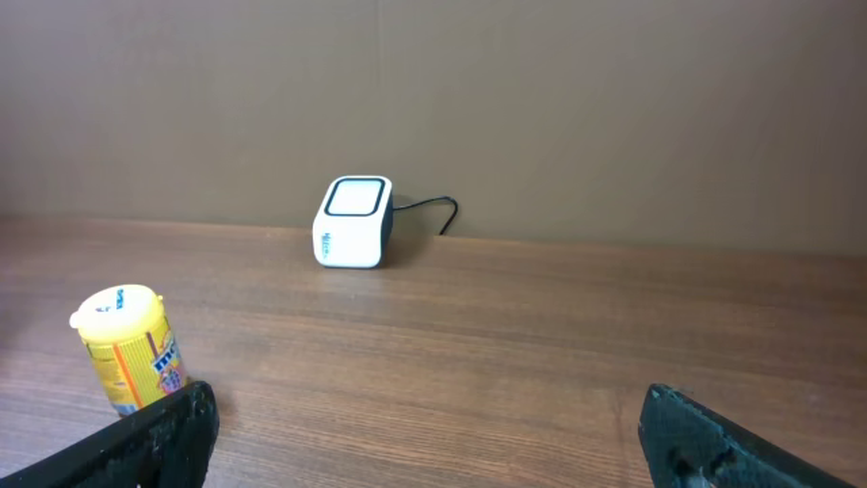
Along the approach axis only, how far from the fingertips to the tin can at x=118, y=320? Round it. About 7 inches
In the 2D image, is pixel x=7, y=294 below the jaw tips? No
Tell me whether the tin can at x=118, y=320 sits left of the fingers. Yes
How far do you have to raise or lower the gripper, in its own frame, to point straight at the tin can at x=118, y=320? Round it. Down: 4 inches
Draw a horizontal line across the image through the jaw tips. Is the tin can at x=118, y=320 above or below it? Above
